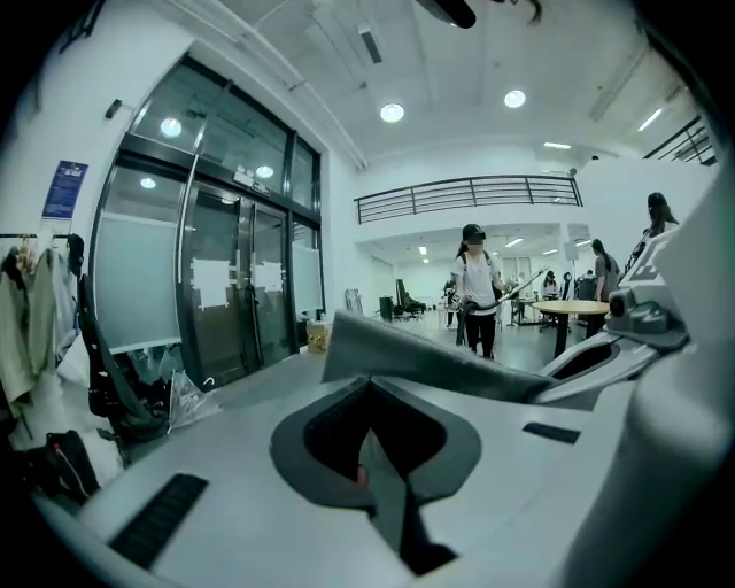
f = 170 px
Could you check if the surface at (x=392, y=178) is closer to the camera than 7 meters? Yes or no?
yes
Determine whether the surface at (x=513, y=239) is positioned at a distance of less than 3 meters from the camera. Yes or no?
no
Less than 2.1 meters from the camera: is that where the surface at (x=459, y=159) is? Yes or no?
no
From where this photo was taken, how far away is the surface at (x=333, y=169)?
3.74 meters
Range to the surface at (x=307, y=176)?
3.51 meters
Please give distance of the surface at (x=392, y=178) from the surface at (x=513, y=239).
4.26 meters
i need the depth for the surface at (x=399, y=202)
4.35 meters
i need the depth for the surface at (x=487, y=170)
3.41 meters
